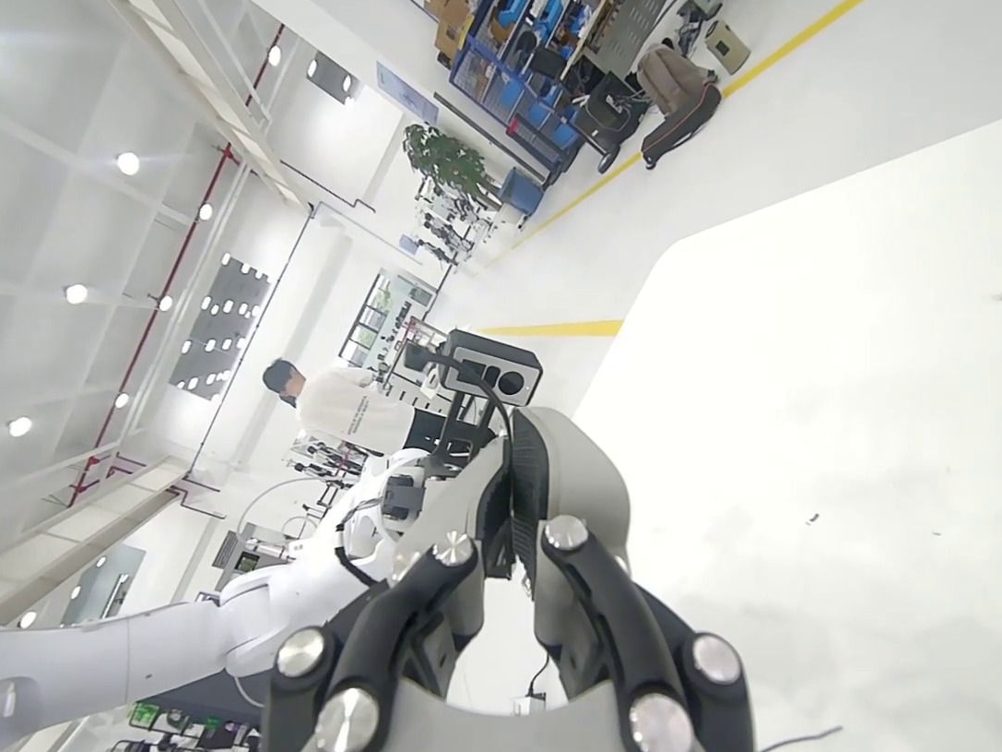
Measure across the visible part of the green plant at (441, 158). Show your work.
Actual span ≈ 118.1 cm
Edges: (405, 136), (491, 188)
Span in the image = sqrt((491 - 405)^2 + (188 - 136)^2) = 100 px
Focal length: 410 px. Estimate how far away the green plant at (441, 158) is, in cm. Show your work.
Depth = focal length * actual span / span in the image = 410 * 118.1 / 100 = 484.2 cm
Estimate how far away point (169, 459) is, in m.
6.41
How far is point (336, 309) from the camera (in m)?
6.68
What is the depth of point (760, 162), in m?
1.73
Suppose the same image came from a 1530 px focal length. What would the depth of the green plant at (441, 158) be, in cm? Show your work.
Depth = focal length * actual span / span in the image = 1530 * 118.1 / 100 = 1806.9 cm
